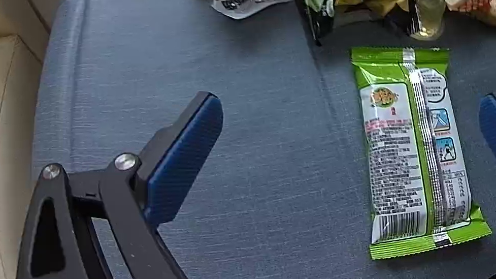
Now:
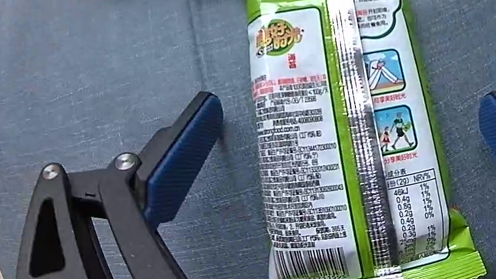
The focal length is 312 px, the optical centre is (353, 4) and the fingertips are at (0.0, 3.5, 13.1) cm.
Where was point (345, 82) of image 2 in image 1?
[421, 123]
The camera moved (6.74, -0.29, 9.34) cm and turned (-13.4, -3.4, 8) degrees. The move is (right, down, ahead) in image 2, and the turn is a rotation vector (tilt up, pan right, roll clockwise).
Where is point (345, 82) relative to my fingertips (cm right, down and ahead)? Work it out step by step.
In image 1: (421, 123)
Lens distortion: too large to triangulate
Estimated depth ≈ 11.0 cm
Right of the camera = (x − centre x) × depth ÷ focal length = (345 − 353) × 11.0 ÷ 312 = -0.3 cm
Down from the camera = (y − centre y) × depth ÷ focal length = (82 − 4) × 11.0 ÷ 312 = 2.8 cm
From the fingertips = (right, down, depth) − fingertips = (-0.3, 2.8, 11.0) − (0.0, 3.5, 13.1) = (-0.3, -0.7, -2.1) cm
Between the fingers? maybe
